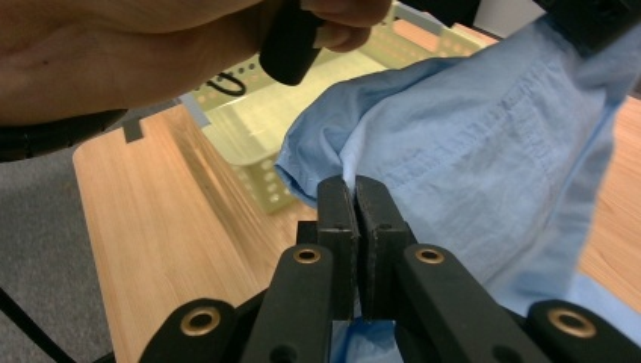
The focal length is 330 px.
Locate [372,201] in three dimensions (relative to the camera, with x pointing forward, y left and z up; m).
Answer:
(0.090, -0.014, -0.006)

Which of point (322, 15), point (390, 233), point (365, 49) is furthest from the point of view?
point (365, 49)

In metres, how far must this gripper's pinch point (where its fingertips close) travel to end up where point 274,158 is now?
0.159

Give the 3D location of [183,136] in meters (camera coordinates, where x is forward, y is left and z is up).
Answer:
(0.400, 0.166, 0.054)

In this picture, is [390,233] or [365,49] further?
[365,49]

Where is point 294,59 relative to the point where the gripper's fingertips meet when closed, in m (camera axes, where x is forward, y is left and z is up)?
(0.031, 0.020, 0.060)

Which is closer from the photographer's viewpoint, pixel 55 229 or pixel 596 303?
pixel 596 303

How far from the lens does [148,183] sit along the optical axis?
0.353 metres

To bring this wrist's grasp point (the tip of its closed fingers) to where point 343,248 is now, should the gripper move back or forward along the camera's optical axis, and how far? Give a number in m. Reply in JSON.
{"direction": "back", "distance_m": 0.035}

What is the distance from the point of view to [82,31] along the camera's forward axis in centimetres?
7.8

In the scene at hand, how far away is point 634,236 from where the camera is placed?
0.279 meters

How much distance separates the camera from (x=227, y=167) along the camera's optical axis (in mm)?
362

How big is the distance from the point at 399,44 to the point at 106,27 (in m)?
0.413

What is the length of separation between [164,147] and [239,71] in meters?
0.135

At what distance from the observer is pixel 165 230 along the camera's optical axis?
31.2 centimetres

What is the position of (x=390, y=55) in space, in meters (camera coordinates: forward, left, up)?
(0.453, -0.098, 0.174)

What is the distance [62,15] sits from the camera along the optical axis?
0.074m

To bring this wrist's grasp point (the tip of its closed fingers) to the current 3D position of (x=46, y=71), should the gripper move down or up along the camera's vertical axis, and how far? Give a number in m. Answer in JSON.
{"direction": "up", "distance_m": 0.033}

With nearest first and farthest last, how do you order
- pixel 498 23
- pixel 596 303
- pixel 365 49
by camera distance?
pixel 596 303 → pixel 365 49 → pixel 498 23

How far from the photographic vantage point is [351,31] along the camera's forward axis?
131 millimetres

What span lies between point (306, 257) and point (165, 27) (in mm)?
68

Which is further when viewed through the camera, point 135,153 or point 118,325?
point 135,153

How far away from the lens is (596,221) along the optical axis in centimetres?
29.0

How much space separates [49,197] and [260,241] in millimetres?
1272

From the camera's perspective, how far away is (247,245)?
296 mm

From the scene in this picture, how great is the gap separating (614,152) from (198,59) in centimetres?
42.1

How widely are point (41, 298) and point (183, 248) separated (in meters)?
0.958
